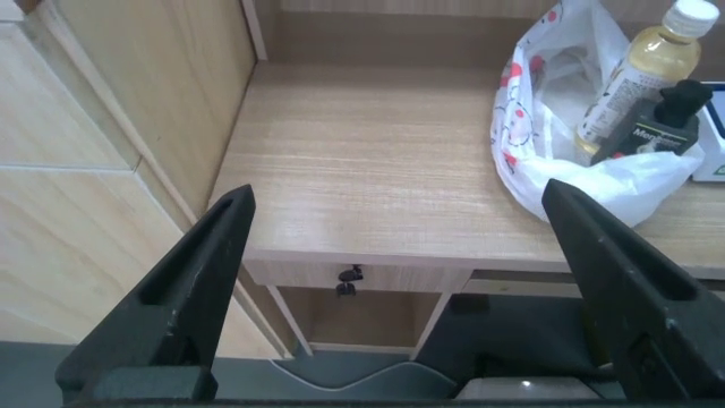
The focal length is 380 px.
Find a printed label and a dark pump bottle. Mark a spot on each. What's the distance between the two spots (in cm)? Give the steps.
Printed label: at (632, 85), depth ≈ 40.5 cm
Dark pump bottle: at (658, 128), depth ≈ 38.7 cm
Gap across the image ≈ 5.3 cm
Depth gap = 40.5 − 38.7 = 1.8 cm
Straight-line distance = √(gap across the image² + depth gap²) = √(5.3² + 1.8²) = 5.6 cm
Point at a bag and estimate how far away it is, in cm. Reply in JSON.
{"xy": [570, 51], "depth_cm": 56.5}
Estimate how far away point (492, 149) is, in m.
0.470
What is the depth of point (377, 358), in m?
1.038
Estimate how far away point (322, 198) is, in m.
0.444
